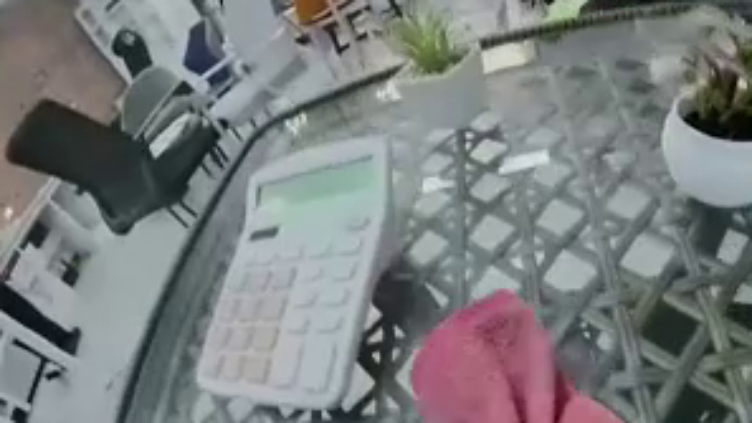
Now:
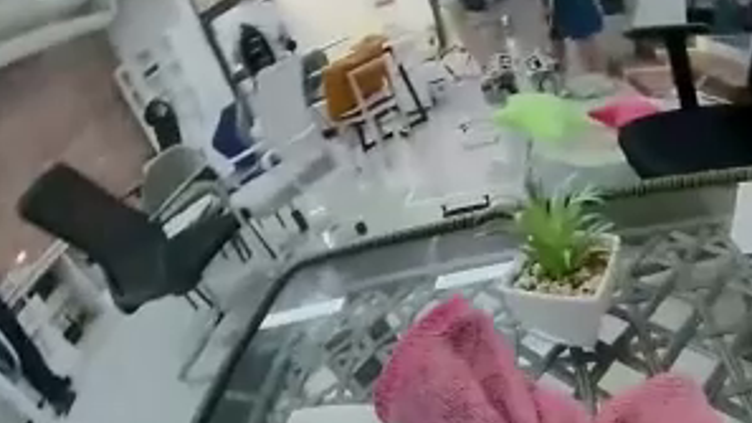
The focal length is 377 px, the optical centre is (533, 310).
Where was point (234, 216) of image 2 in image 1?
[213, 127]
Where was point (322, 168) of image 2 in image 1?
[295, 71]
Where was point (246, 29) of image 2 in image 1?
out of view
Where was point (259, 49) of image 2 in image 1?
out of view
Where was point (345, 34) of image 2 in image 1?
out of view
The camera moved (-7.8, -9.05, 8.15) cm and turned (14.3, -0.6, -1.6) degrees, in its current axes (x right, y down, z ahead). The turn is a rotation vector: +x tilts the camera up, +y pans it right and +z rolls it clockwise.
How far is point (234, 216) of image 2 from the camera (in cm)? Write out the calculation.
In image 1: (213, 127)
Lens distortion: too large to triangulate
Depth by eye: about 125.3 cm
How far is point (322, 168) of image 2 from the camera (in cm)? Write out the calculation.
In image 1: (295, 71)
Lens distortion: too large to triangulate
Depth by eye: about 150.5 cm
